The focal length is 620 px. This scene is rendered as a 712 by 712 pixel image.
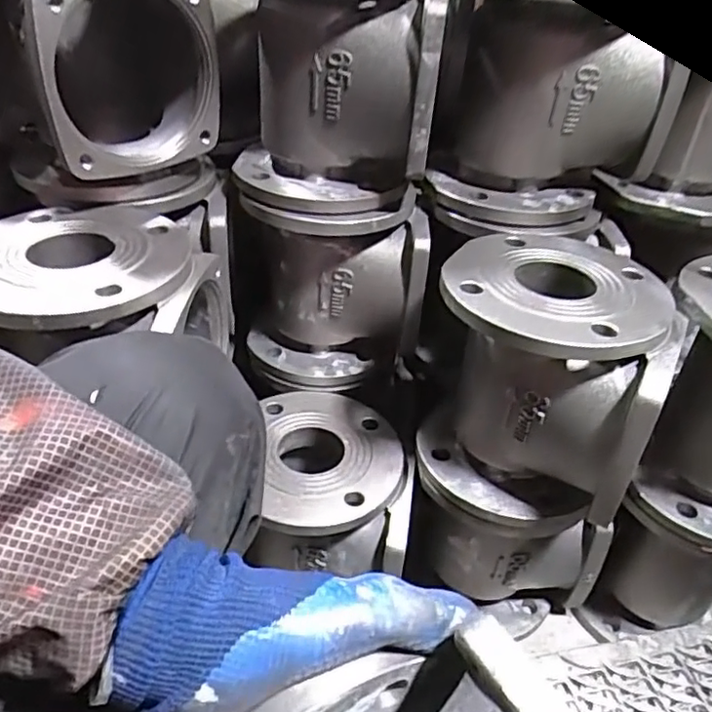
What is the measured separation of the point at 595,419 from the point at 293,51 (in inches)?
16.55

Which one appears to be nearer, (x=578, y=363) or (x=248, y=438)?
(x=248, y=438)

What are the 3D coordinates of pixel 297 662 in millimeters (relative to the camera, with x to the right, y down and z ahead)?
(-22, 117, 237)

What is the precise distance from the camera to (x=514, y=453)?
521mm

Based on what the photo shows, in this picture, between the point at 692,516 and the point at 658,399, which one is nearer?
the point at 658,399

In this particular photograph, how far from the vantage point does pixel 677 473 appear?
0.565 m

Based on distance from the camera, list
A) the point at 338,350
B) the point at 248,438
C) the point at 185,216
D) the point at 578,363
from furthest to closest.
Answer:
the point at 338,350 > the point at 185,216 > the point at 578,363 > the point at 248,438

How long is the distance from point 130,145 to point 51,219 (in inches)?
3.65

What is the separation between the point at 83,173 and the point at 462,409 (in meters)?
0.392

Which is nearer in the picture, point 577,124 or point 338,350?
point 577,124

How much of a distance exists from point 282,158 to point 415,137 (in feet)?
0.448

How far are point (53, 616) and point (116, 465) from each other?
0.059m

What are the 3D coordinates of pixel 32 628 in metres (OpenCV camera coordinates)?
(-0.110, 0.093, 0.212)

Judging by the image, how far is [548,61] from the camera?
516 mm

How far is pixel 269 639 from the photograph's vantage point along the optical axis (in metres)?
0.235

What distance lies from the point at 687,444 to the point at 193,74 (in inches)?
21.36

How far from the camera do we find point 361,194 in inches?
22.47

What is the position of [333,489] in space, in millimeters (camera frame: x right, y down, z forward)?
(-21, 122, 567)

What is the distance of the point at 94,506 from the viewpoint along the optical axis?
9.42 inches

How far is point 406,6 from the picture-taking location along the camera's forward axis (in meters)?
0.481

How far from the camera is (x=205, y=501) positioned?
12.51 inches

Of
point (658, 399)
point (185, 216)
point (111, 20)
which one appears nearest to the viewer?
point (658, 399)

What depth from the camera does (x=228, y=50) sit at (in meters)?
0.658
